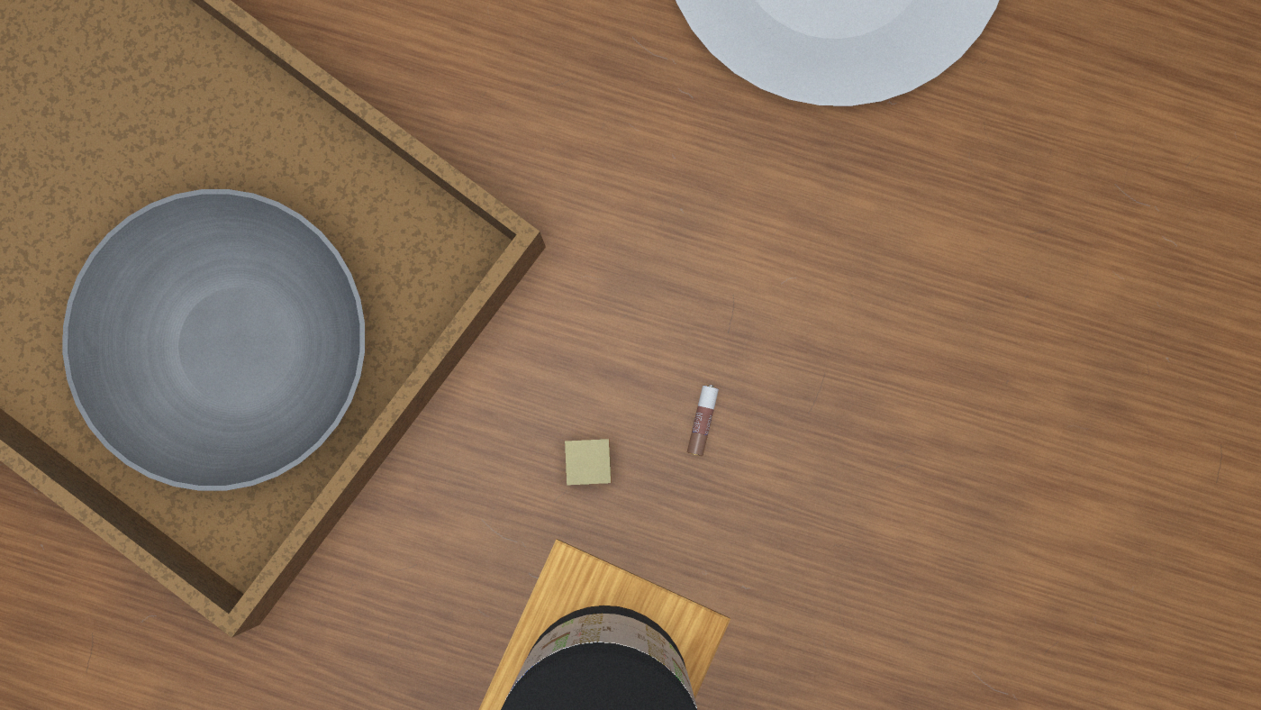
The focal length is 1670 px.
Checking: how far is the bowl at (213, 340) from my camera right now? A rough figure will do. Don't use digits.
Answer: one hundred six centimetres
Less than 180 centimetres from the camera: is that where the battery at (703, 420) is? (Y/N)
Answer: Y
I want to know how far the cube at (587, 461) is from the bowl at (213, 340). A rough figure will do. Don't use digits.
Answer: twenty-five centimetres
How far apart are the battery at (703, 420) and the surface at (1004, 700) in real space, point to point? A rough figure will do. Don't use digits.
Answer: twenty-six centimetres
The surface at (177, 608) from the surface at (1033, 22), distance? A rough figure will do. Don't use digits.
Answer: sixty-six centimetres
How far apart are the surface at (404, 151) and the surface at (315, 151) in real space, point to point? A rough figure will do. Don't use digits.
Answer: nine centimetres
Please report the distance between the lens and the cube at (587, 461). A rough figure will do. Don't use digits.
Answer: one hundred four centimetres
